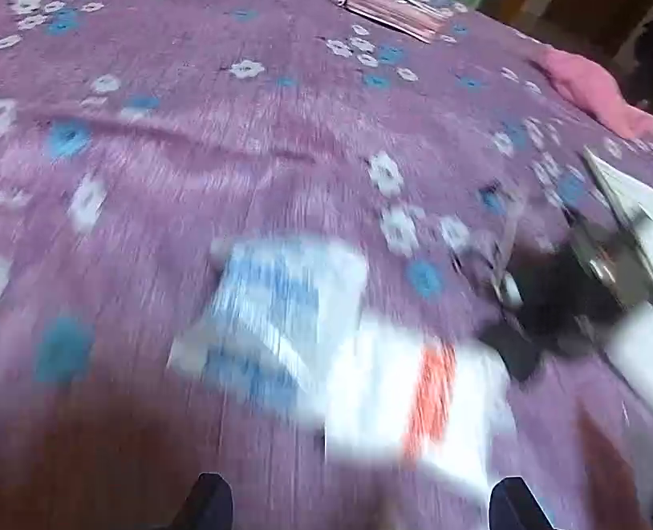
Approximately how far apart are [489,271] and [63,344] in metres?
0.21

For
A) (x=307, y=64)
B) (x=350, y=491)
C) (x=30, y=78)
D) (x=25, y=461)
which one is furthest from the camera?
(x=307, y=64)

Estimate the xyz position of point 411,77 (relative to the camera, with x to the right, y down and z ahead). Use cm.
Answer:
(6.6, -15.6, 38.2)

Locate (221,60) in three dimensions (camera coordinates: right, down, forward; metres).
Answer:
(-0.071, -0.141, 0.311)

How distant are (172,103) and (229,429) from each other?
0.626 ft

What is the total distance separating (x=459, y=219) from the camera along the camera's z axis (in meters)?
0.27

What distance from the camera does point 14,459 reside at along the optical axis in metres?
0.13

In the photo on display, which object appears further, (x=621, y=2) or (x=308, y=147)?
(x=621, y=2)

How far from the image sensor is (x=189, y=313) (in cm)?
18.5

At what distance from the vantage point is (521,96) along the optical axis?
442 millimetres

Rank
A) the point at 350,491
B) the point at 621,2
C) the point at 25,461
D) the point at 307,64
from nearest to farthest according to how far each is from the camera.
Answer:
1. the point at 25,461
2. the point at 350,491
3. the point at 307,64
4. the point at 621,2

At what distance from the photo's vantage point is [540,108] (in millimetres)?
439

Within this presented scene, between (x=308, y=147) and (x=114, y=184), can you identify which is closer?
(x=114, y=184)

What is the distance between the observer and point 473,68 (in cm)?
44.6

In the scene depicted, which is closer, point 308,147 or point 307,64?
point 308,147

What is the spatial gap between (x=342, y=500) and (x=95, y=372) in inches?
3.86

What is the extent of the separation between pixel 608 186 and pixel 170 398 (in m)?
0.38

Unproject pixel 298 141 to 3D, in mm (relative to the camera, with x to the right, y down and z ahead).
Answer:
(-15, -64, 250)

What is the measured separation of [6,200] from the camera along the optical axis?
0.19 metres

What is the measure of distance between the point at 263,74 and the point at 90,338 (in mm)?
216

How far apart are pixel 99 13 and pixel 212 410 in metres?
0.33

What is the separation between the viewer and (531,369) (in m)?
0.22

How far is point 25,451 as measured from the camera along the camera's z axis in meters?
0.13
